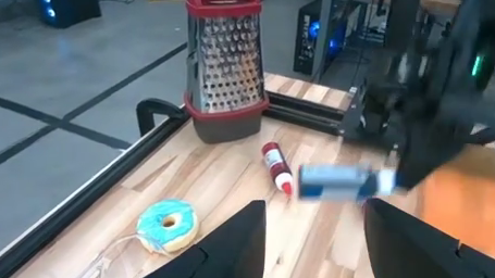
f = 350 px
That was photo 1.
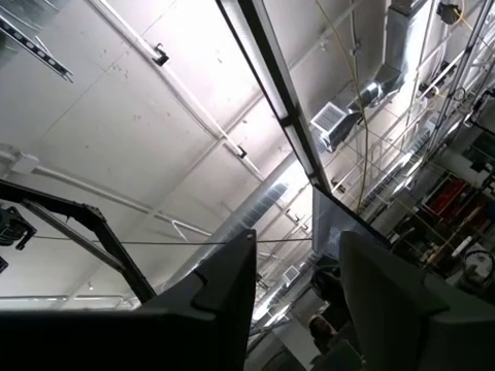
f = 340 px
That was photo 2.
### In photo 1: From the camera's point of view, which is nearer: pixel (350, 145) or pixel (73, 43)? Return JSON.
{"estimate": "pixel (350, 145)"}

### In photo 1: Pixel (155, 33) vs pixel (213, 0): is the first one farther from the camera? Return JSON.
{"estimate": true}

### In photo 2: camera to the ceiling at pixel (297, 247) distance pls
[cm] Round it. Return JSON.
{"estimate_cm": 527}

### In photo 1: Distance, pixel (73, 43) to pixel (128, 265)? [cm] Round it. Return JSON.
{"estimate_cm": 329}

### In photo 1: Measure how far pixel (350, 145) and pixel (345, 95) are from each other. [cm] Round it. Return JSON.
{"estimate_cm": 20}

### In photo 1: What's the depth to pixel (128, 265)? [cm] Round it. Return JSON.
{"estimate_cm": 49}

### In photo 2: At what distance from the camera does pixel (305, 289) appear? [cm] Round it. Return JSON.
{"estimate_cm": 509}

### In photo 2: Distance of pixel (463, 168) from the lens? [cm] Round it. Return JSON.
{"estimate_cm": 500}

